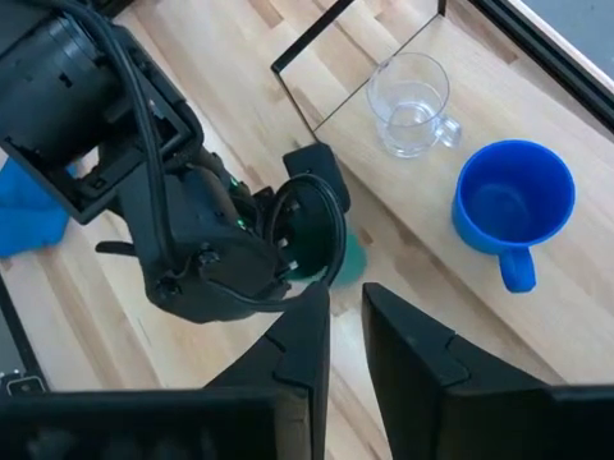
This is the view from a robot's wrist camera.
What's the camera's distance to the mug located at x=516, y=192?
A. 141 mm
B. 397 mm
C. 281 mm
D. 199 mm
B
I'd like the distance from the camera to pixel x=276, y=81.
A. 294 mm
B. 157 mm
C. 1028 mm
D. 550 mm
D
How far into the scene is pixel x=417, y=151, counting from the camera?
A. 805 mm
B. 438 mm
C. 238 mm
B
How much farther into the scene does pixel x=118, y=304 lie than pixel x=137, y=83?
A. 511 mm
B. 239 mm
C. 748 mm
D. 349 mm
D
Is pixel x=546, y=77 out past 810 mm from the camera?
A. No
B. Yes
A
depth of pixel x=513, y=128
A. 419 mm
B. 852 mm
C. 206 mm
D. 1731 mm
A
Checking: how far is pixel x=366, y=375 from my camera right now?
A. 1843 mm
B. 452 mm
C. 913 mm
B
